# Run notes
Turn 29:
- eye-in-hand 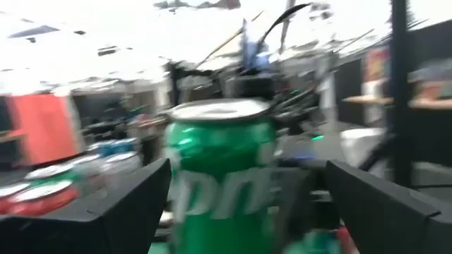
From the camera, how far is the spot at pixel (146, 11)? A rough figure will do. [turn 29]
3.6 m
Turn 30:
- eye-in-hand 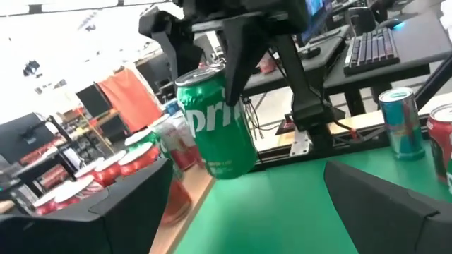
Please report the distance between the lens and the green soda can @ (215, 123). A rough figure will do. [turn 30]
0.2 m
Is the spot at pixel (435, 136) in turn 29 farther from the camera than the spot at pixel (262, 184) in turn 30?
yes
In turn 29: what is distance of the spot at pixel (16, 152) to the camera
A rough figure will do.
3.4 m
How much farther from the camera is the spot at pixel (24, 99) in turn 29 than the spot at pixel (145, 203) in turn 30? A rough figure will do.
3.7 m
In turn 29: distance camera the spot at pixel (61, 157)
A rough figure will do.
4.1 m
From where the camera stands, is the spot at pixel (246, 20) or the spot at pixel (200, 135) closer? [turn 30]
the spot at pixel (246, 20)
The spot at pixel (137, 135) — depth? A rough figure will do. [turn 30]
0.4 m
